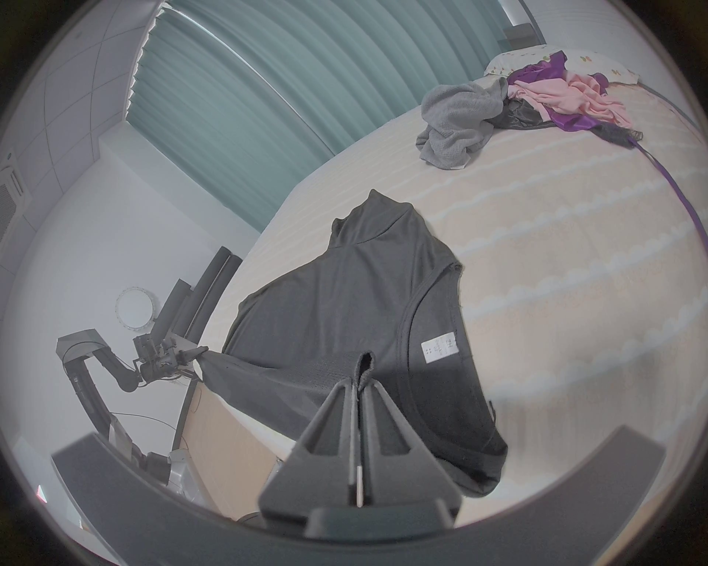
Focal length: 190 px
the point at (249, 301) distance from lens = 53 cm
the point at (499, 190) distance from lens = 21 cm
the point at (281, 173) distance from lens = 175 cm
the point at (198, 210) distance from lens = 192 cm
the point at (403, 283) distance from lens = 23 cm
